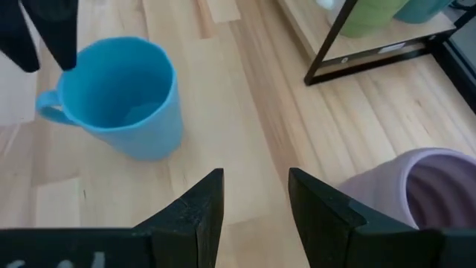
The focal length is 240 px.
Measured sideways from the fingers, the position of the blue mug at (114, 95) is 13.2 centimeters to the left.
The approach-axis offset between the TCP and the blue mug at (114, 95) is 14.2 centimeters.
